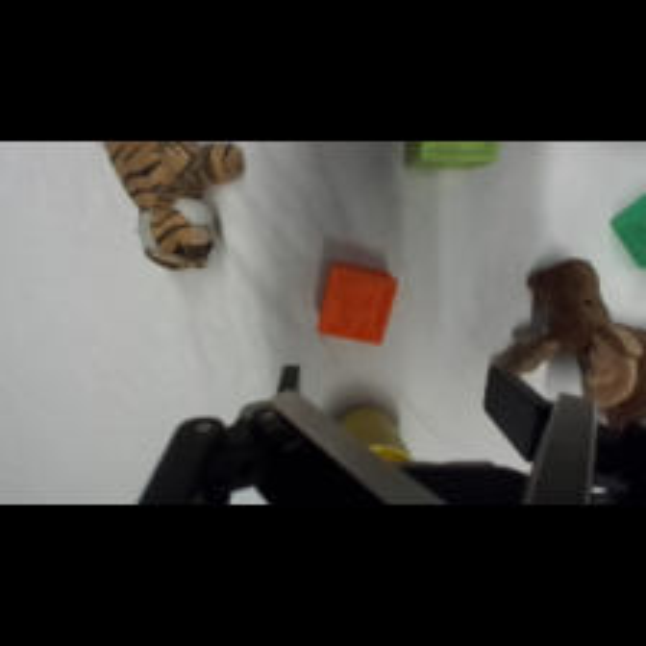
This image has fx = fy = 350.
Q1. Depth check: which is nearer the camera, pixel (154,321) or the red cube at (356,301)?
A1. The red cube at (356,301)

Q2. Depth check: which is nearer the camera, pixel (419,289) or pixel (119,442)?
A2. Pixel (419,289)

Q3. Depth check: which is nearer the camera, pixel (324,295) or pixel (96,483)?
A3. Pixel (324,295)

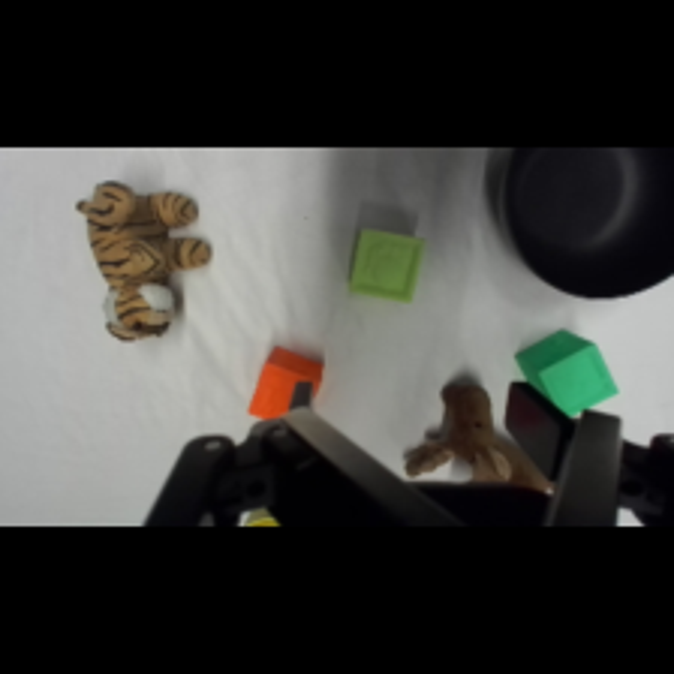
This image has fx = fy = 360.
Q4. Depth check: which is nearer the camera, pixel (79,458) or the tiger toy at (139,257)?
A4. The tiger toy at (139,257)

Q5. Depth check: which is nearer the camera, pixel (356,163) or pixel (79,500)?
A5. Pixel (356,163)

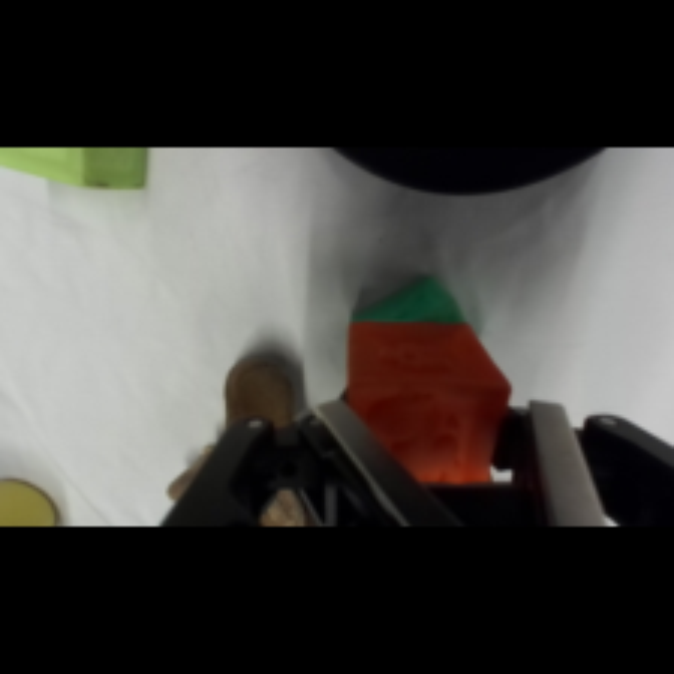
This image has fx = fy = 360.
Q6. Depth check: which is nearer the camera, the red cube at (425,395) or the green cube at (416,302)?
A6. The red cube

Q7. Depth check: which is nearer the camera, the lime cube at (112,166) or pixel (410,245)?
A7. The lime cube at (112,166)

